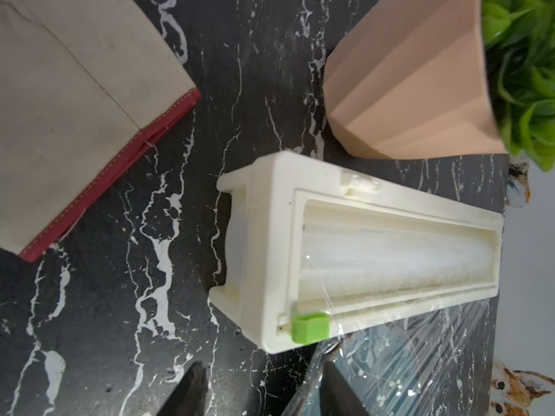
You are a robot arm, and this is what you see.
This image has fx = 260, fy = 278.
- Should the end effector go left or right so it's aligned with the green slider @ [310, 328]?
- right
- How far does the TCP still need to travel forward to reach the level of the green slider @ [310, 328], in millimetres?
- about 31 millimetres
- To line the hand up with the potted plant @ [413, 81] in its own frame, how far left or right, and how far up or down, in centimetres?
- right by 9.3 centimetres and up by 9.1 centimetres
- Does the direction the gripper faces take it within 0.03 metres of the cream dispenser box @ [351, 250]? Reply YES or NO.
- NO
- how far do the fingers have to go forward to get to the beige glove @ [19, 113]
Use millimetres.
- about 68 millimetres
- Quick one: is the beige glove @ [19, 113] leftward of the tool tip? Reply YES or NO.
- YES
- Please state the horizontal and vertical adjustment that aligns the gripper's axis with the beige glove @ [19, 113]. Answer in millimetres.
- left by 113 millimetres and up by 78 millimetres
